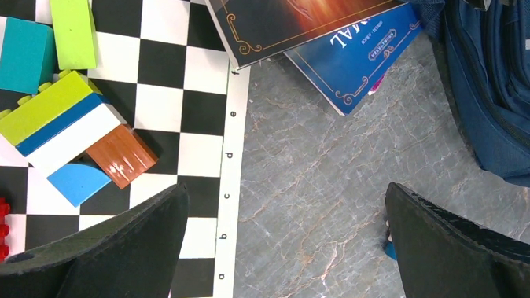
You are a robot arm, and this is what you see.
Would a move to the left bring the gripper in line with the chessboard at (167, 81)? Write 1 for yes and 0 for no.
1
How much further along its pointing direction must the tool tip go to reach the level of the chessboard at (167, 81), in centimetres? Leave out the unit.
14.7
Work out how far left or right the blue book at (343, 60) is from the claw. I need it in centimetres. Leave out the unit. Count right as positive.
+4.8
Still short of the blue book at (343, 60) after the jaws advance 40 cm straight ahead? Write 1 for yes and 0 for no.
0
